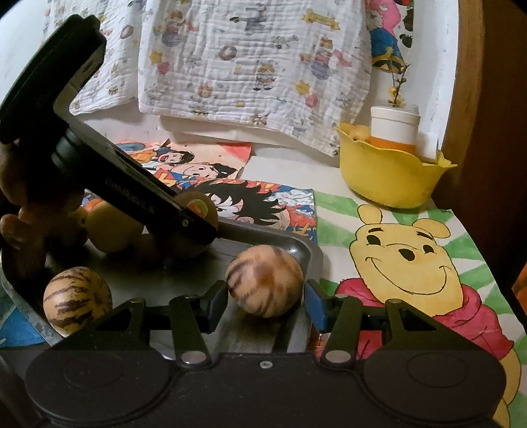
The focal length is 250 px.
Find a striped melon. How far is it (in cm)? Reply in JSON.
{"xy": [263, 284], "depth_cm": 13.2}
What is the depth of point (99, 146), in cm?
11.2
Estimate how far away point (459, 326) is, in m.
0.17
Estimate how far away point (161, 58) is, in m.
0.38
